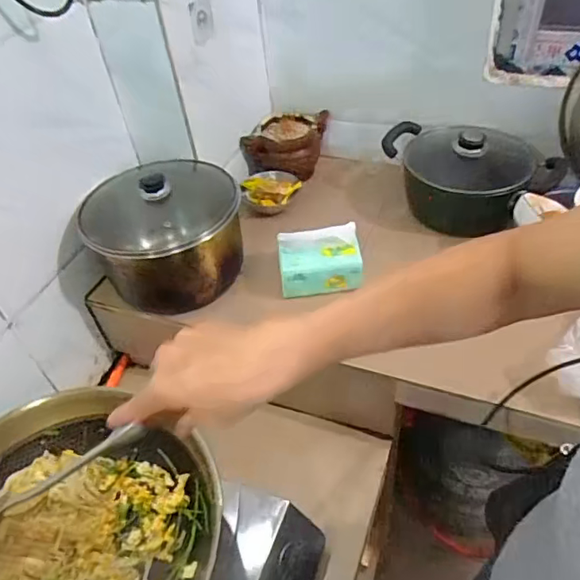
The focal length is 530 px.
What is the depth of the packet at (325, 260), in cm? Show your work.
Edge pixels: (279, 268), (362, 255)
Physical span: about 12.3 cm
Span in the image = sqrt((362 - 279)^2 + (268 - 255)^2) = 84 px
Distance = focal length * physical span / span in the image = 530 * 12.3 / 84 = 77.6 cm
